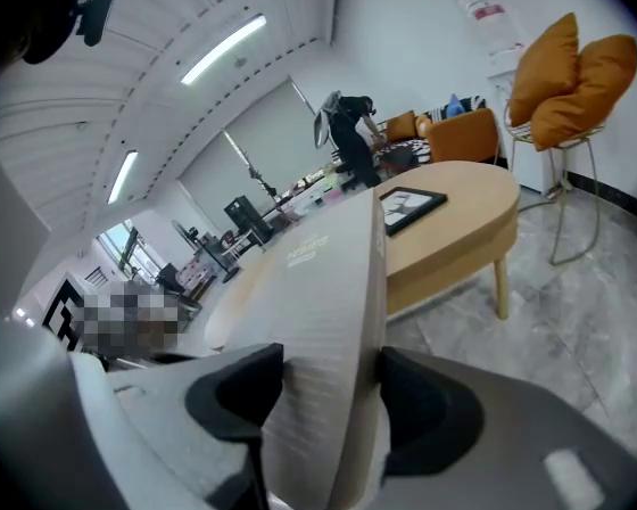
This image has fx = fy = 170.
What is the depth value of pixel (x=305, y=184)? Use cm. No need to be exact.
368 cm
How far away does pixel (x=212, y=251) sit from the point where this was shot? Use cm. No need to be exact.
399 cm
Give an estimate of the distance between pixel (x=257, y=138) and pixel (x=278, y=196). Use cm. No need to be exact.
137 cm
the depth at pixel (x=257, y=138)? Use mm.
3289 mm
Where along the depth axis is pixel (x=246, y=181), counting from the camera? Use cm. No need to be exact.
375 cm
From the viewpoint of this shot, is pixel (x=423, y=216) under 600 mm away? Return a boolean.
True
